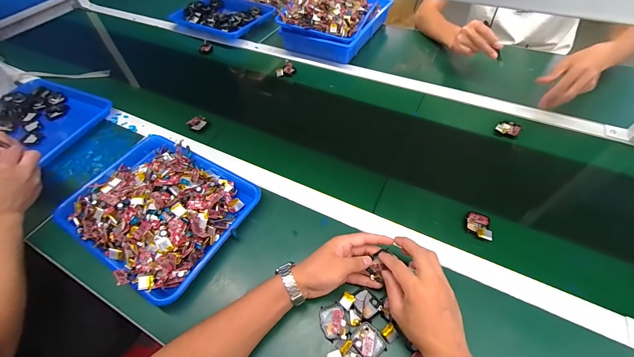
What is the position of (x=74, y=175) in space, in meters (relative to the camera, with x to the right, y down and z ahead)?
(-0.524, -0.007, 0.603)

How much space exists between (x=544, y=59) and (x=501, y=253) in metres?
0.746

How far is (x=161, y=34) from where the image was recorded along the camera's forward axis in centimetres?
144.9

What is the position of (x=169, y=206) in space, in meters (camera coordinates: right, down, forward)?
(-0.259, 0.050, 0.491)

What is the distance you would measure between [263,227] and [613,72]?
3.840 feet

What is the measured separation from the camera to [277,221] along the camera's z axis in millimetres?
508

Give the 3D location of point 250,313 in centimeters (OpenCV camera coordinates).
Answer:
(-8.8, 17.8, 36.9)

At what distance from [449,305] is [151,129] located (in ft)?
2.390

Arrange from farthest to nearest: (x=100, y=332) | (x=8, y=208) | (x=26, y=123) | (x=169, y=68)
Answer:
(x=169, y=68), (x=26, y=123), (x=100, y=332), (x=8, y=208)

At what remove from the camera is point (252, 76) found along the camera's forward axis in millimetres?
1162

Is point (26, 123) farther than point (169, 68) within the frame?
No

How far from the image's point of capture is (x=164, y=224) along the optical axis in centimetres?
46.8

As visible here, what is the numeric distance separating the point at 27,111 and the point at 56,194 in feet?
1.049

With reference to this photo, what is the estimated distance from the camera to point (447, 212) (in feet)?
1.624

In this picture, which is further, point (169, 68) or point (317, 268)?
point (169, 68)

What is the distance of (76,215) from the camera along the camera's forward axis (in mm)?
517

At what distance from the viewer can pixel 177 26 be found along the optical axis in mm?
975

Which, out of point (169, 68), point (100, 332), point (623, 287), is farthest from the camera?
point (169, 68)

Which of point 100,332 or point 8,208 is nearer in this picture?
point 8,208

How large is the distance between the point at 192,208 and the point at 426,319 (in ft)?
1.296

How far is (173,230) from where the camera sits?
466 mm

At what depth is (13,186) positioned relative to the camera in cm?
47.4

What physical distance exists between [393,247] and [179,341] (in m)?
0.313
